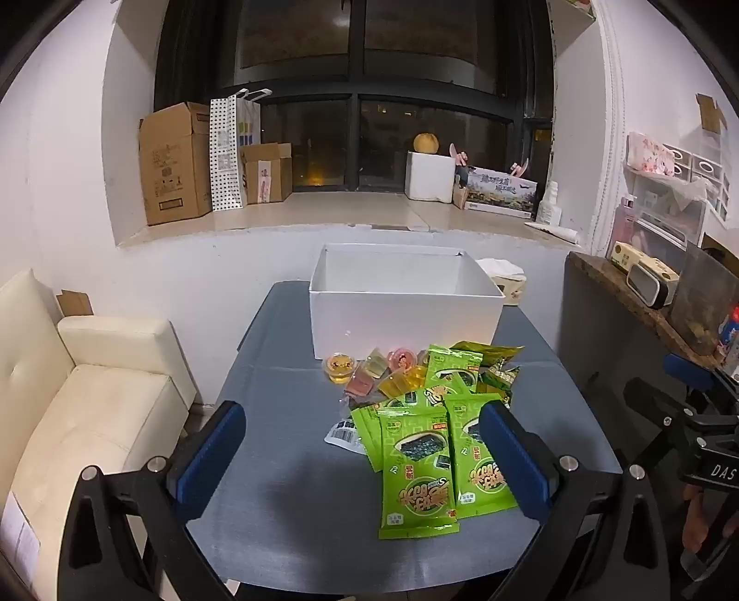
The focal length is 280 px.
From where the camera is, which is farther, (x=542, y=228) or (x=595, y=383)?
(x=595, y=383)

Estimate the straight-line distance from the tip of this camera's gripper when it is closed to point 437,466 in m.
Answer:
0.188

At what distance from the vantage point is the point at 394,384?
0.364 m

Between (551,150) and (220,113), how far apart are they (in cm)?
115.1

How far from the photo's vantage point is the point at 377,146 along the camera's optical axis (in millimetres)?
1006

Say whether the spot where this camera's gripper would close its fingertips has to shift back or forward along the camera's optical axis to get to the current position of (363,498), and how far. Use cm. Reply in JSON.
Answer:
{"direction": "forward", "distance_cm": 12.7}

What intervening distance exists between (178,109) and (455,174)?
97.2 centimetres

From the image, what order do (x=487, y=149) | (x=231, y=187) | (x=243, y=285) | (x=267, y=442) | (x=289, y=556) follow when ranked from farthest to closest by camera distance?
(x=487, y=149), (x=231, y=187), (x=243, y=285), (x=267, y=442), (x=289, y=556)

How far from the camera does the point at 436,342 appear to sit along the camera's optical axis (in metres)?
0.425

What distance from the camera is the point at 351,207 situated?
806 mm

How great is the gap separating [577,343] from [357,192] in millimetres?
1076

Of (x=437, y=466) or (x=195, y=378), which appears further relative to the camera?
(x=195, y=378)

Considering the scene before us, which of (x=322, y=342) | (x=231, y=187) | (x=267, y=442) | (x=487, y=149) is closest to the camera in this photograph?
(x=267, y=442)

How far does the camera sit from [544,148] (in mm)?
836

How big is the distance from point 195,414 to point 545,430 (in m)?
1.168

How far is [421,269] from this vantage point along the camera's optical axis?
1.876 feet

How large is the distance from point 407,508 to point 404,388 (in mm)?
165

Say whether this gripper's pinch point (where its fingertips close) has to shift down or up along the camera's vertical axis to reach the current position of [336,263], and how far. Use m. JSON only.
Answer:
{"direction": "up", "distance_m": 0.149}

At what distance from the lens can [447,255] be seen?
1.830 feet

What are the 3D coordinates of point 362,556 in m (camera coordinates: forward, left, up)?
(0.201, 0.002, -0.224)

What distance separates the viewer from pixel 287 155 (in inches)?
37.67

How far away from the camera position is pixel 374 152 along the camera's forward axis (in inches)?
40.15

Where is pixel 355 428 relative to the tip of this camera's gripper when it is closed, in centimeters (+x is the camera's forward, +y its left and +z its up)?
(18.6, 1.0, -9.1)

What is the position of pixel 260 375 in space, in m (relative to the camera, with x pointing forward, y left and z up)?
(0.402, 0.156, -0.083)

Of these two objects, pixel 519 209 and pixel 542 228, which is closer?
pixel 542 228

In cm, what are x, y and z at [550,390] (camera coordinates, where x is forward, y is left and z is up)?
(38.4, -30.5, -11.5)

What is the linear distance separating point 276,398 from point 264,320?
0.657 feet
